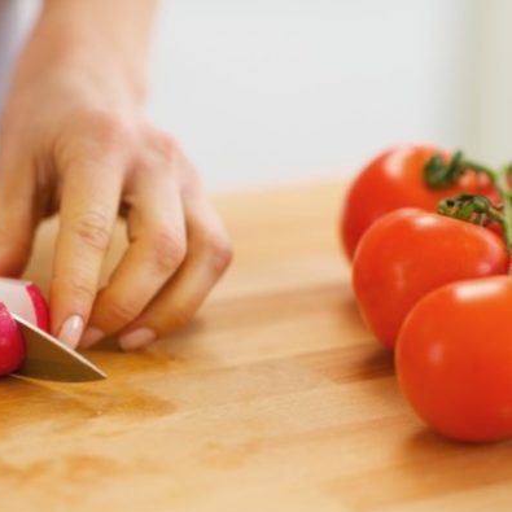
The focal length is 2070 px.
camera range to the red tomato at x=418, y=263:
0.780m.
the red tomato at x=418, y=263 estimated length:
0.057m.
